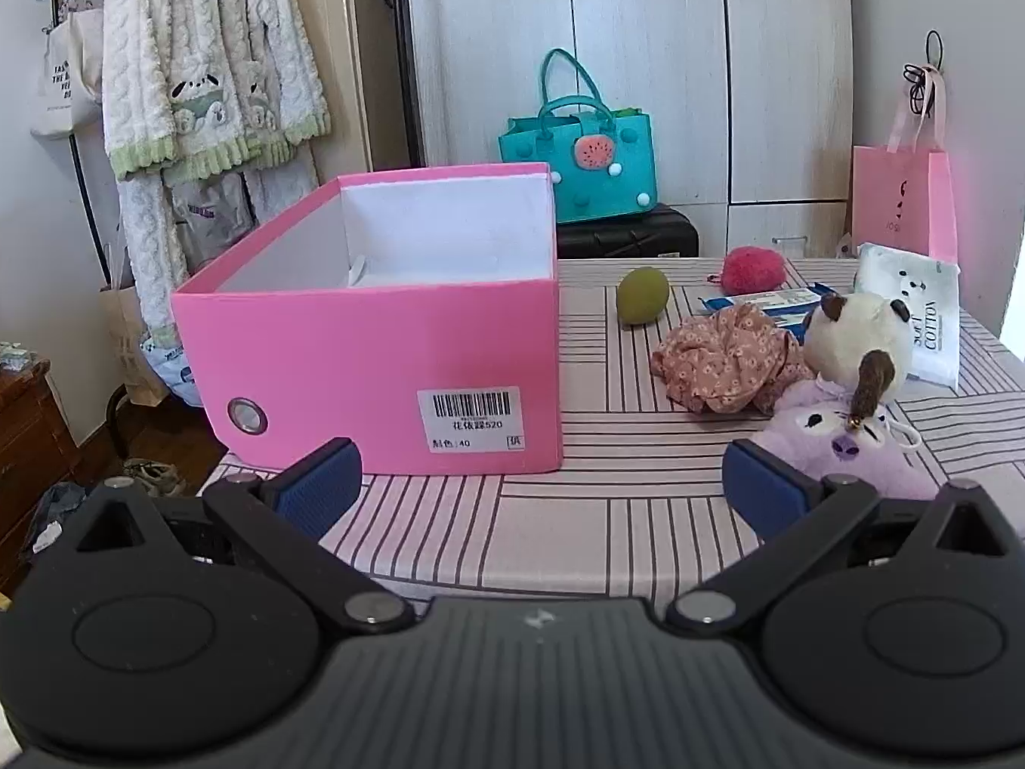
Does a 2 cm opening suffice to grasp the green ball at column 641, row 294 across its width? no
i need the depth for the teal felt bag at column 579, row 165
Answer in centimeters. Leave out the unit. 106.1
Find the depth of the green ball at column 641, row 294. Answer in centimeters. Leave out the unit. 43.4
Estimate depth: the purple plush at column 847, row 452. Answer in centimeters. Leave out the unit. 23.5
